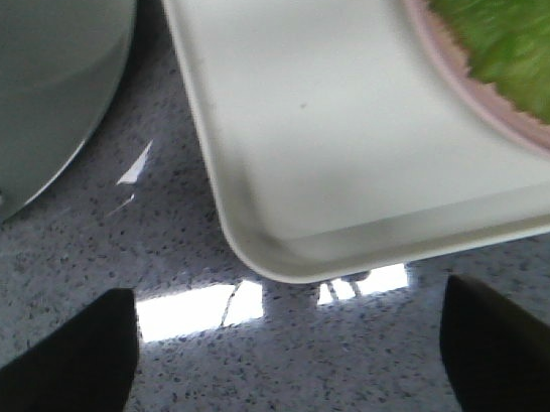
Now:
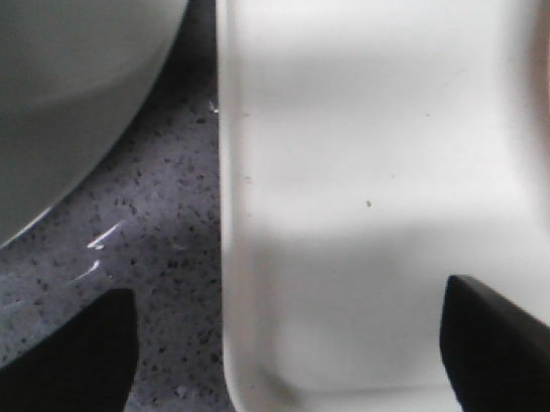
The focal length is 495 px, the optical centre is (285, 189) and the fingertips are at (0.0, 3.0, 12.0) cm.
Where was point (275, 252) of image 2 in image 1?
[245, 153]
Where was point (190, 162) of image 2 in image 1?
[172, 102]
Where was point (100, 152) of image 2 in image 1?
[104, 103]
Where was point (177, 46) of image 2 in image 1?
[139, 23]
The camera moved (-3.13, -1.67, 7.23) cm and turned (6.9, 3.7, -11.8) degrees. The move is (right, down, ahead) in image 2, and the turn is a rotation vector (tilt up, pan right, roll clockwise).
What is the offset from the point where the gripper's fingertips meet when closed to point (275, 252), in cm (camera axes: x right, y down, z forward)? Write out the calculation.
Same point in image 1: (245, 153)
Lens distortion: small
Corrected for the turn = (245, 153) rotated by (-6.9, -3.7, 11.8) degrees = (215, 201)
Shift in x = 215 − 275 = -60 px
Pixels from centre = 215 − 285 = -70 px
Depth = (focal length × move right − pixels from centre × move ahead) / shift = (495 × (-3.13) − (-70) × 7.23) / (-60) = (-1549.35 − (-506.1)) / (-60) = -1043.25 / (-60) = 17.4 cm
Right of the camera = (x − centre x) × depth / focal length = (275 − 285) × 17.4 / 495 = -0.4 cm
Down from the camera = (y − centre y) × depth / focal length = (252 − 189) × 17.4 / 495 = 2.2 cm
Offset = (right, down, depth) − fingertips = (-0.4, 2.2, 17.4) − (0.0, 3.0, 12.0) = (-0.4, -0.8, 5.4) cm
Between the fingers? no
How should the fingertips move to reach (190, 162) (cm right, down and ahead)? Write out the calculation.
Same point in image 1: (172, 102)
Lens distortion: small
Corrected for the turn = (172, 102) rotated by (-6.9, -3.7, 11.8) degrees = (154, 137)
Shift in x = 154 − 190 = -36 px
Pixels from centre = 154 − 285 = -131 px
Depth = (focal length × move right − pixels from centre × move ahead) / shift = (495 × (-3.13) − (-131) × 7.23) / (-36) = (-1549.35 − (-947.13)) / (-36) = -602.22 / (-36) = 16.7 cm
Right of the camera = (x − centre x) × depth / focal length = (190 − 285) × 16.7 / 495 = -3.2 cm
Down from the camera = (y − centre y) × depth / focal length = (162 − 189) × 16.7 / 495 = -0.9 cm
Offset = (right, down, depth) − fingertips = (-3.2, -0.9, 16.7) − (0.0, 3.0, 12.0) = (-3.2, -3.9, 4.7) cm
Between the fingers? no
